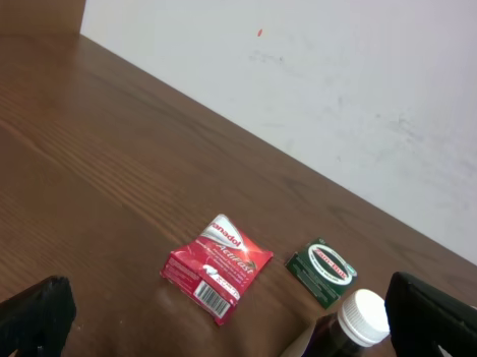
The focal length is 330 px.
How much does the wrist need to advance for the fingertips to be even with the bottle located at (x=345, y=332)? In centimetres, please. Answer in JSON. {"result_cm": 7.2}
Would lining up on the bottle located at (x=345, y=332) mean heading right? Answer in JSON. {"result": true}
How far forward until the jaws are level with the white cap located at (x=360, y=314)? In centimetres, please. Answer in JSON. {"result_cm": 7.4}
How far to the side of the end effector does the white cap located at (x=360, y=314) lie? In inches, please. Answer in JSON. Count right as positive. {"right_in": 3.4}
